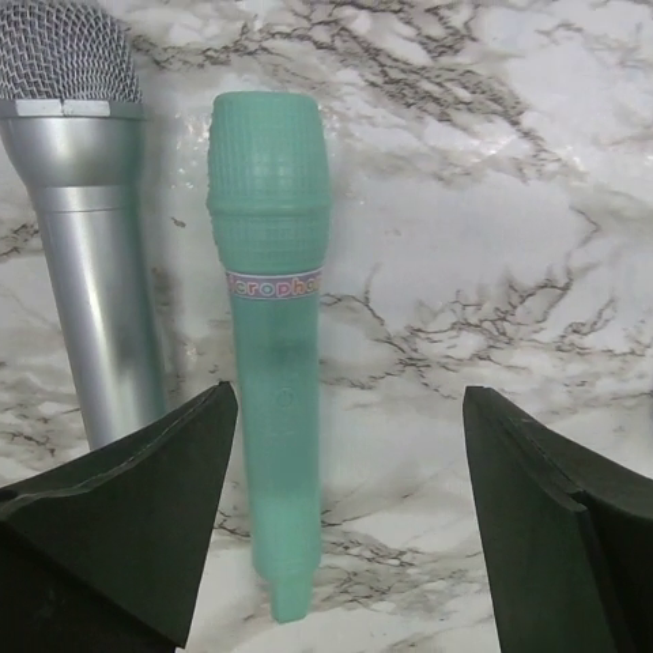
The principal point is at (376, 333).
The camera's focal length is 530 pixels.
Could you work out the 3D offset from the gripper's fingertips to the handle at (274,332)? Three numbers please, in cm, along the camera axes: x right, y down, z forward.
[-3.2, -1.9, 4.9]
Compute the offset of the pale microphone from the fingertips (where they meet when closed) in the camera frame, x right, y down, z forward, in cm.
[-8.8, -8.7, 1.0]
